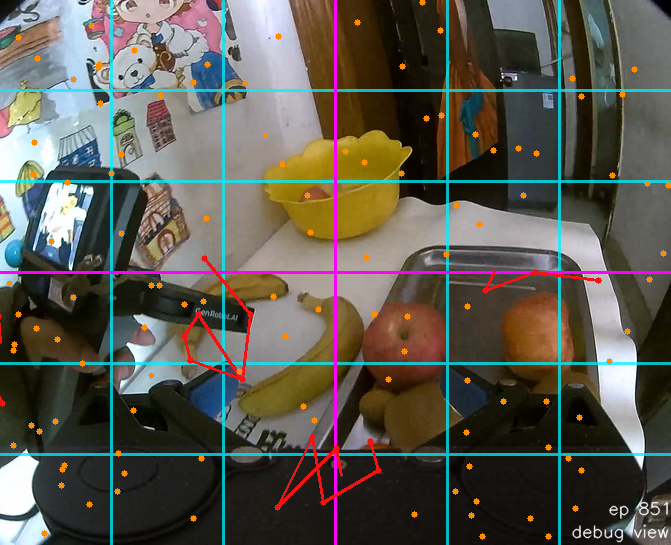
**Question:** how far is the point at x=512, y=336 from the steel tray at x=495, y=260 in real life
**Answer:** I get 0.15 metres.

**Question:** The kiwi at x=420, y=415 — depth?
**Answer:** 0.17 metres or so.

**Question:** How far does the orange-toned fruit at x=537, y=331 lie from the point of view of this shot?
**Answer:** Around 0.18 metres.

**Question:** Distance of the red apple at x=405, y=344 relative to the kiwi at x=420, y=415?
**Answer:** Somewhere around 0.05 metres.

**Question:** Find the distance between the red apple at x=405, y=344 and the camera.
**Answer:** Maybe 0.21 metres.

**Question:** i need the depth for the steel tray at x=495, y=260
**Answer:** 0.33 metres from the camera.

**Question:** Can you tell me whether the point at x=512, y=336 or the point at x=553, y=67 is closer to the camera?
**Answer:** It looks like the point at x=512, y=336 is nearer.

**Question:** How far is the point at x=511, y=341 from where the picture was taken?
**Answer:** 0.20 metres or so.

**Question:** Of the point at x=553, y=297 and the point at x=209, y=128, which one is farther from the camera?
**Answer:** The point at x=209, y=128 is the farther one.

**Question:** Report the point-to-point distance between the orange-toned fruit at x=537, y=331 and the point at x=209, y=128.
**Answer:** Just about 0.44 metres.

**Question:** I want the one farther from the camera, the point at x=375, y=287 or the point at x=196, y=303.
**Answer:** It would be the point at x=375, y=287.

